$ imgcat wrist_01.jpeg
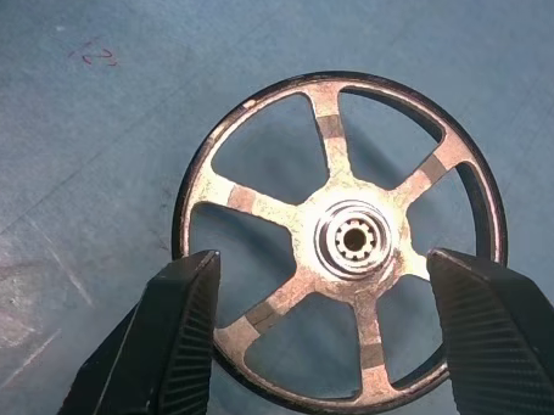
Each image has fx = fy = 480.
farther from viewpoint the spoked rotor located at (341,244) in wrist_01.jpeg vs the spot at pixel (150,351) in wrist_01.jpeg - The spoked rotor located at (341,244) in wrist_01.jpeg
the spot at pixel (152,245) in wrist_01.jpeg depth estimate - 14 centimeters
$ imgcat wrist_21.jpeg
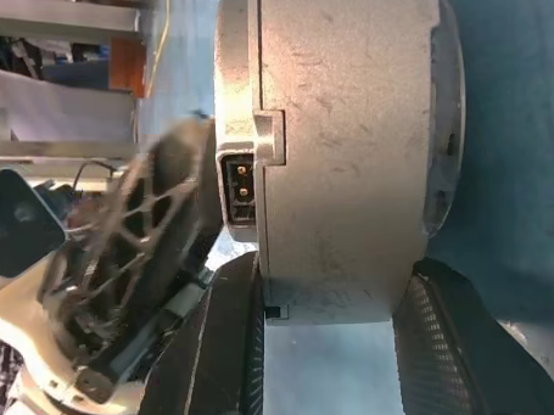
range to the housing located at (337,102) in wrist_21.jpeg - 7 centimeters
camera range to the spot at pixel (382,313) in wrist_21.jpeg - 9 centimeters
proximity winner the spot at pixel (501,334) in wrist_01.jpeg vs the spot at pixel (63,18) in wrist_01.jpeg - The spot at pixel (501,334) in wrist_01.jpeg
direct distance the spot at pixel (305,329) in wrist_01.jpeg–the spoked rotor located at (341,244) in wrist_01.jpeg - 5 centimeters
